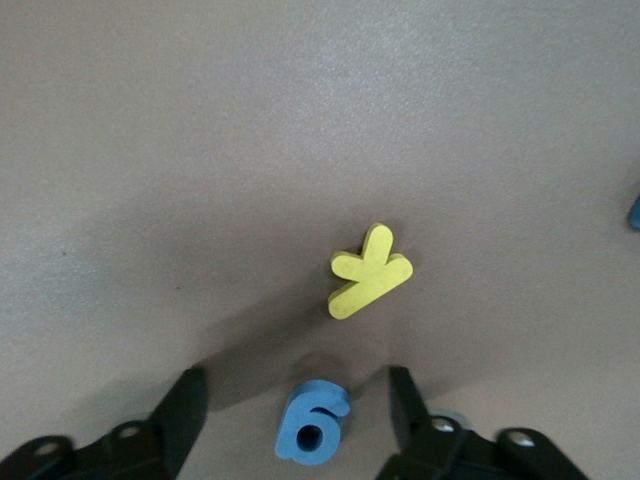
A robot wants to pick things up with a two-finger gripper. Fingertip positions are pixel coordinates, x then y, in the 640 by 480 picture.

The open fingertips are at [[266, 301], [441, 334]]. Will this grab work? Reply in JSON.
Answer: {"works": false, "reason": "slips"}

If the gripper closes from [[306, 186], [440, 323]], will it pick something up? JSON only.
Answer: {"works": true}

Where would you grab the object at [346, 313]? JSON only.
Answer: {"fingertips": [[322, 222], [394, 316]]}

